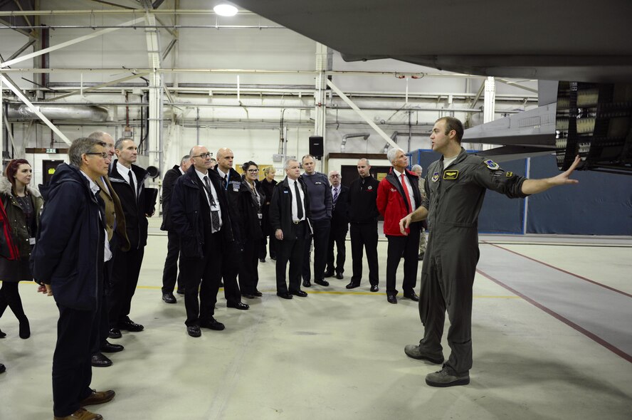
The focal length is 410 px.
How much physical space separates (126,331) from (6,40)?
17137 millimetres

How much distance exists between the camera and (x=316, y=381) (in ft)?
9.58

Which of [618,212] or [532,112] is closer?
[532,112]

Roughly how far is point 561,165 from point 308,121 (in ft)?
43.2

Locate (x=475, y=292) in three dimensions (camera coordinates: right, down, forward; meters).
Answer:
(2.18, 1.12, 5.60)

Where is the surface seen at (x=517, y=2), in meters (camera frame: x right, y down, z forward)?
(0.74, -0.76, 1.51)

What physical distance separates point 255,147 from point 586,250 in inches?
439

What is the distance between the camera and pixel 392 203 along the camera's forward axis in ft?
16.7

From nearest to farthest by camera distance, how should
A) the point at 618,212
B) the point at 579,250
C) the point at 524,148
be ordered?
the point at 524,148, the point at 579,250, the point at 618,212

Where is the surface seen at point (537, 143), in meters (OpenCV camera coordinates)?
(2.28, -0.68, 4.23)

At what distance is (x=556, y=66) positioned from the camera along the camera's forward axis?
2.11m

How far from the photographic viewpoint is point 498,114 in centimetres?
1517

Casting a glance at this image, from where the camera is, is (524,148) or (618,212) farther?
(618,212)

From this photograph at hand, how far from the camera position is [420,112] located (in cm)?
1550

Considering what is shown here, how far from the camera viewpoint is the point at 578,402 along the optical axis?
2.71 meters

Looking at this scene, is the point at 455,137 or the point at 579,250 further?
the point at 579,250

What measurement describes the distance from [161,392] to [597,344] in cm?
373

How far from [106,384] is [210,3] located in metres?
14.9

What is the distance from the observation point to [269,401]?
8.59ft

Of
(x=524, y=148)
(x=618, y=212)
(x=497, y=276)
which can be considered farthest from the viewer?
(x=618, y=212)

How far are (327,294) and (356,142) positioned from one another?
11030 mm

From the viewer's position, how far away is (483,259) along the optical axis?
26.2ft

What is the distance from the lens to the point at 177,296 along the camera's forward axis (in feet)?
16.8
